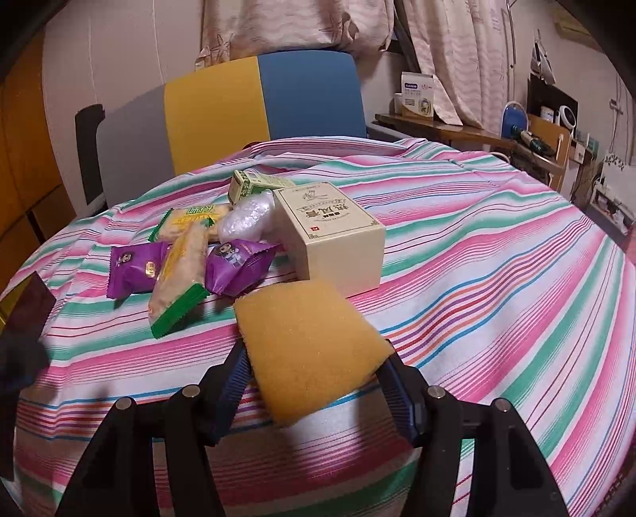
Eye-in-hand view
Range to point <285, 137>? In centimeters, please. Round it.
77 centimeters
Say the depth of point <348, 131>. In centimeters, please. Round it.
81 centimeters
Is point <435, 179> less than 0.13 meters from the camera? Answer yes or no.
No
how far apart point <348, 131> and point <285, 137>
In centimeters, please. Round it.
24 centimeters
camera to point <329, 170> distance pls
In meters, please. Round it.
0.34 meters
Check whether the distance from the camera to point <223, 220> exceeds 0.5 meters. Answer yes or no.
No
